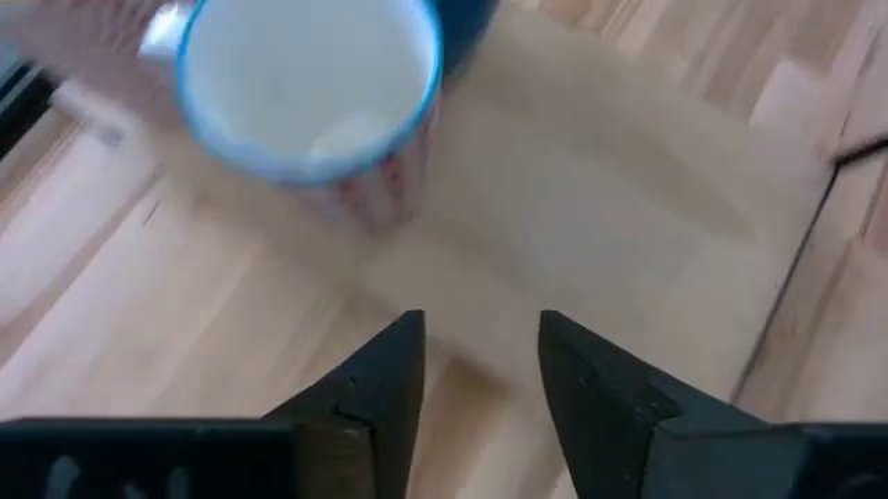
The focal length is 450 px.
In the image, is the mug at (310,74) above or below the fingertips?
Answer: Above.
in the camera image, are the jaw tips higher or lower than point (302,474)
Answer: Higher.
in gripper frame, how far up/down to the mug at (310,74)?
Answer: 6.0cm up.
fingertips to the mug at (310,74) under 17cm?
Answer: Yes.
